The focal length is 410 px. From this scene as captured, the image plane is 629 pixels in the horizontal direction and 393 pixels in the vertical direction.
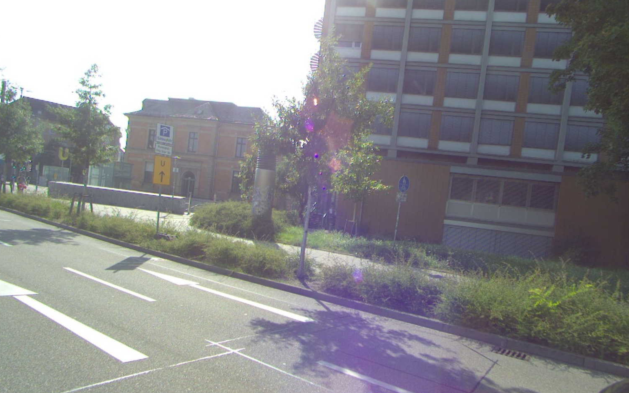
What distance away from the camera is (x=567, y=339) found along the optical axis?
5.76 meters

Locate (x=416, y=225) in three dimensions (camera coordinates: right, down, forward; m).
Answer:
(5.96, 1.61, 23.70)

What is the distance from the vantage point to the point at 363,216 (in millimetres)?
24578

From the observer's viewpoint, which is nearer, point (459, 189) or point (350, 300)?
point (350, 300)

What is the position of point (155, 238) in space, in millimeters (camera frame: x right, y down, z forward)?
(-5214, 1337, 13657)

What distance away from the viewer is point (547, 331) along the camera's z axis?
599cm

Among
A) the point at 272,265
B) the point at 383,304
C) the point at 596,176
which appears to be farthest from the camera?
the point at 596,176

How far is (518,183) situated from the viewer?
22520mm

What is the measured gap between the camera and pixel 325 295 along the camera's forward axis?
8024 mm

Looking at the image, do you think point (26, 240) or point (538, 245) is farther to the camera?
point (538, 245)

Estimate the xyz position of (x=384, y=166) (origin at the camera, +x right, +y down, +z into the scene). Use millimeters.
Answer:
(4170, -1709, 24430)

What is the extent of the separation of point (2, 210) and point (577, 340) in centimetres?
2387

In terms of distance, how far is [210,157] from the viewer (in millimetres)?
52187

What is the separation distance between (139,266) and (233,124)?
1749 inches

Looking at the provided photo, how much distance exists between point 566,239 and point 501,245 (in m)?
3.20

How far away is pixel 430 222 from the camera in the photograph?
2349 centimetres

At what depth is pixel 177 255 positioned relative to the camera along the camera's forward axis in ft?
37.4

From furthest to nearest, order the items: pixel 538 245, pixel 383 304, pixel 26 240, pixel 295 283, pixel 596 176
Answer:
pixel 538 245, pixel 596 176, pixel 26 240, pixel 295 283, pixel 383 304

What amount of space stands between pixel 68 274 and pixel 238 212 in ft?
38.9

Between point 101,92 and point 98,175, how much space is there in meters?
32.5

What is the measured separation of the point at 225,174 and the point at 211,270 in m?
43.6

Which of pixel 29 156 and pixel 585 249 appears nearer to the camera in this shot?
pixel 585 249

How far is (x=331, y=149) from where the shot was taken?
8.77 m
